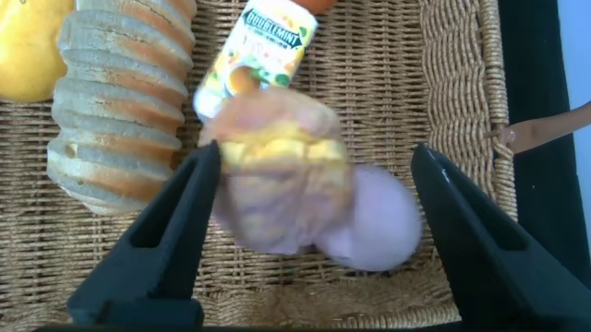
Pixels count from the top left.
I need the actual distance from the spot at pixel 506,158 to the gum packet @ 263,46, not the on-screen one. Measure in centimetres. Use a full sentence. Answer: The spot at pixel 506,158 and the gum packet @ 263,46 are 15.8 cm apart.
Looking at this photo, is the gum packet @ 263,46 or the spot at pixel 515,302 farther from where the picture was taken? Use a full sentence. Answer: Between the gum packet @ 263,46 and the spot at pixel 515,302, the one lying at greater depth is the gum packet @ 263,46.
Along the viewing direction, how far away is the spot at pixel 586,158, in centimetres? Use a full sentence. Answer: From the viewpoint of this photo, the spot at pixel 586,158 is 26.7 cm away.
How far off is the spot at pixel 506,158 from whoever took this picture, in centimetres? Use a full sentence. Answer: In this image, the depth of the spot at pixel 506,158 is roughly 17.9 cm.
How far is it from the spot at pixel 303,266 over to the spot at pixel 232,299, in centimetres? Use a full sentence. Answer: The segment joining the spot at pixel 303,266 and the spot at pixel 232,299 has a length of 5.2 cm.
